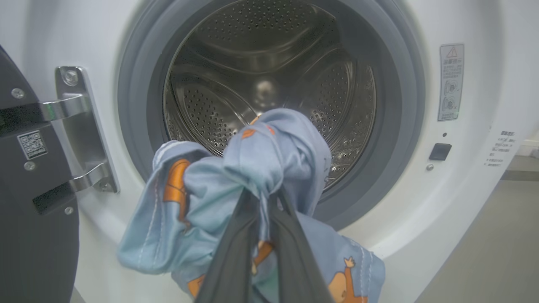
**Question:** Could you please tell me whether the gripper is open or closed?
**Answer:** Closed, gripping some fabric.

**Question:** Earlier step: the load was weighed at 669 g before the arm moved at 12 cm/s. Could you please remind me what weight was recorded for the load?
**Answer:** 669 g

**Question:** closest to cam between the perforated steel drum near [261, 84] and the dark square latch socket near [440, 151]?
**Answer:** dark square latch socket

**Question:** What is the real-world size of the tall grey warning sticker near [451, 82] at its longest? Give it in millimeters. Number only.
**Answer:** 81

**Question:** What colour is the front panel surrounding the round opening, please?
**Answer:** The front panel is white.

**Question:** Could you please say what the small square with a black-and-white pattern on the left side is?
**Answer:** It is a QR code label.

**Question:** Compute the depth of the tall grey warning sticker near [451, 82] in camera coordinates. Give it in millimeters. Number only.
**Answer:** 212

